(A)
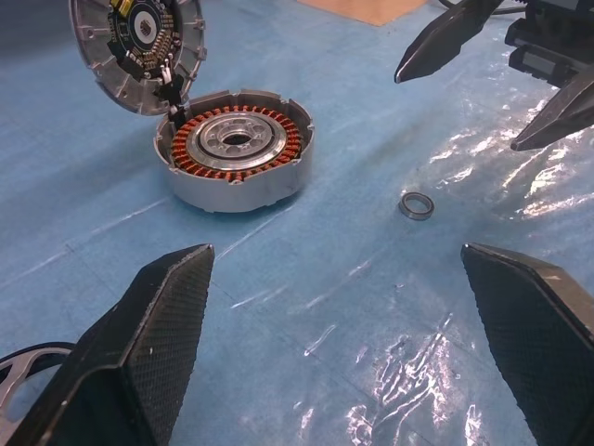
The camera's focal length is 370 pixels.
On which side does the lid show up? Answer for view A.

left

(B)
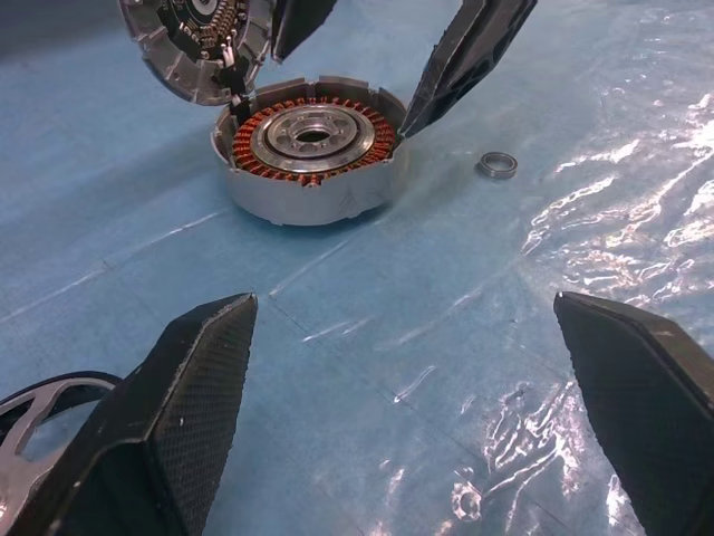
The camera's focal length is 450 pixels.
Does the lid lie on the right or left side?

right

